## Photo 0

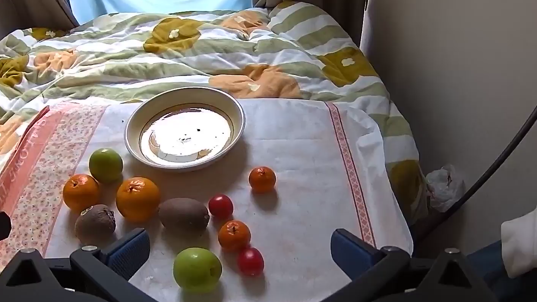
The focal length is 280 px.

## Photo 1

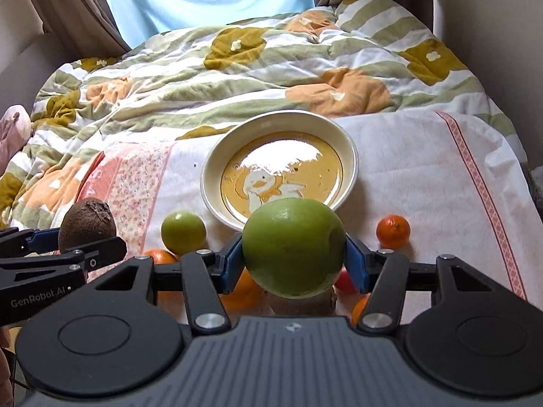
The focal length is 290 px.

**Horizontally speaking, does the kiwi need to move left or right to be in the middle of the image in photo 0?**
Right

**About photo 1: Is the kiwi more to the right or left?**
Left

